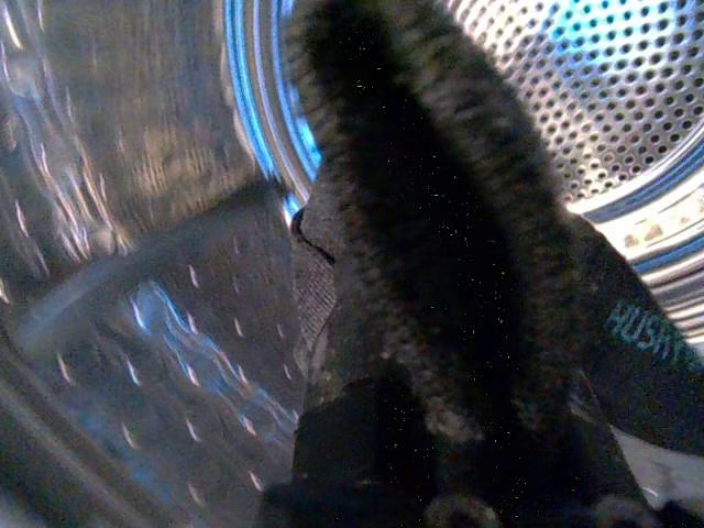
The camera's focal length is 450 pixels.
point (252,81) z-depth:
46.5 centimetres.
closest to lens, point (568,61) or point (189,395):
Point (189,395).
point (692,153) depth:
39.2 centimetres.
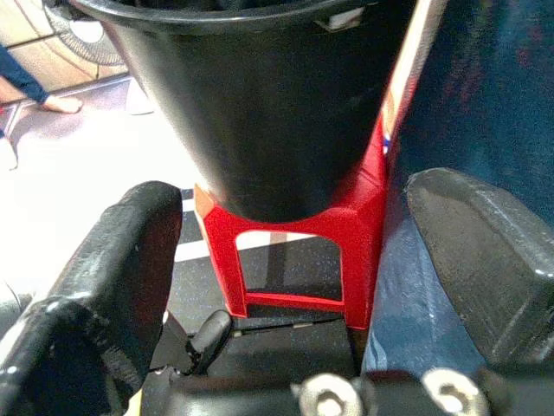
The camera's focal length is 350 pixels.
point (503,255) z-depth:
6.5 centimetres.
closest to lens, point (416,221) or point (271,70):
Point (416,221).
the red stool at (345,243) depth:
50.4 centimetres.
